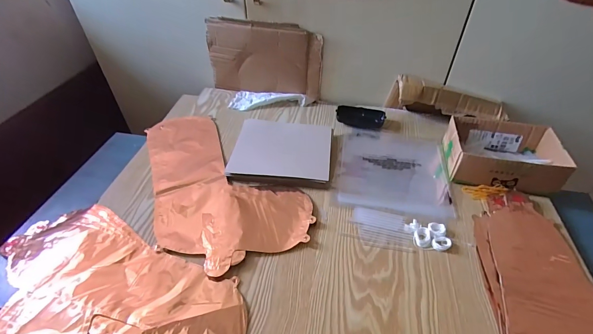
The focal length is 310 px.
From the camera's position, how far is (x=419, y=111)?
772mm

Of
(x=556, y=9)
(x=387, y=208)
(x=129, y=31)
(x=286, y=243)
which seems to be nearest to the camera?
(x=286, y=243)

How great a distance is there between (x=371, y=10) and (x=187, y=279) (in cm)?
66.1

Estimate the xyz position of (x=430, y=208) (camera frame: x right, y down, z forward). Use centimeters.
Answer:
(23.9, 7.4, 55.9)

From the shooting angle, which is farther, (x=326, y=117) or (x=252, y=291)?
(x=326, y=117)

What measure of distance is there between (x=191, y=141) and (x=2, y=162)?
1.845ft

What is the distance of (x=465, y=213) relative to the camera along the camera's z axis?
21.56 inches

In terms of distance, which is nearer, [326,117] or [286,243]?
[286,243]

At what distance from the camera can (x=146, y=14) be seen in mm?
921

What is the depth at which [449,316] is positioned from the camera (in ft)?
1.38

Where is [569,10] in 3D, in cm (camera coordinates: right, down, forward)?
(52.7, -30.1, 60.7)

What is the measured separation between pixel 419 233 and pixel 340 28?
0.50 m

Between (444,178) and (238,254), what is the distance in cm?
41.2

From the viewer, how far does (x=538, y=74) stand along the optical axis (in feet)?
2.31

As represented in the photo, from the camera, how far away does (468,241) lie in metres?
0.51

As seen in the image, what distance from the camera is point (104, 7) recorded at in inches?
34.36

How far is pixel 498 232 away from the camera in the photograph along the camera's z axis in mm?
509

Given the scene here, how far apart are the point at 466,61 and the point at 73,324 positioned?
2.798ft

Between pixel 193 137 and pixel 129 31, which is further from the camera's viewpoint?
pixel 129 31

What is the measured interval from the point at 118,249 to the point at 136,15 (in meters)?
0.73

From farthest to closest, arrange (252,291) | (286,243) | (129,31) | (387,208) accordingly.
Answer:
(129,31) > (387,208) > (286,243) > (252,291)

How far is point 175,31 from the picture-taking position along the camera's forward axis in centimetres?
97.5

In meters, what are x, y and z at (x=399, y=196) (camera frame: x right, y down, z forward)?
(0.189, 0.055, 0.579)
